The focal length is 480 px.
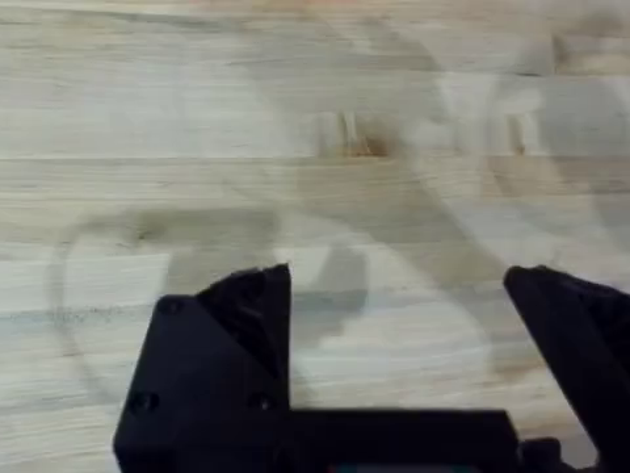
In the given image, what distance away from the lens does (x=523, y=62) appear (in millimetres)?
551

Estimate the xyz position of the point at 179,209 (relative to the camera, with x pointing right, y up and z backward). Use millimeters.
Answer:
(-131, 26, -456)

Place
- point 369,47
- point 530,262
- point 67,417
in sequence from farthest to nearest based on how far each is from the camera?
point 530,262
point 369,47
point 67,417

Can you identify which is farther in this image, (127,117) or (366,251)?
(366,251)

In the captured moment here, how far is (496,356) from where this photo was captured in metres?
0.537

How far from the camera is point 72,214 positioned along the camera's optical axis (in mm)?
433

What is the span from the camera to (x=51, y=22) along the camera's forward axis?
0.431m

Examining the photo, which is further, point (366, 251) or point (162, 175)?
point (366, 251)

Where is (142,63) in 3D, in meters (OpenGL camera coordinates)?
(-0.165, 0.165, -0.450)

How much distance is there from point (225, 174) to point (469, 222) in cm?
26.8

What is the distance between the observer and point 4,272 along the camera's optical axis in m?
0.418

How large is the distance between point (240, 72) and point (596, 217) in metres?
0.434

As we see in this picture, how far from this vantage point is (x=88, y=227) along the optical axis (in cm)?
43.6

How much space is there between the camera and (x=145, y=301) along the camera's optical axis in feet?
1.467

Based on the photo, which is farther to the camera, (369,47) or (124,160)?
(369,47)

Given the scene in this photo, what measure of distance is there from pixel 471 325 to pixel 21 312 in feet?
1.482

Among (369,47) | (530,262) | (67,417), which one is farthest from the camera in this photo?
(530,262)

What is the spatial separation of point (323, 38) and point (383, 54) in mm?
67

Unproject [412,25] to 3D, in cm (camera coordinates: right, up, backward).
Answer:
(10.4, 22.5, -51.9)

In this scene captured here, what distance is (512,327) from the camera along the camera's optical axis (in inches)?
21.35

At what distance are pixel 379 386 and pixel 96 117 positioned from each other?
0.388m

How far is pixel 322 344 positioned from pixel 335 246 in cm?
10.2

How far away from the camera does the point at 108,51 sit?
44.2 cm
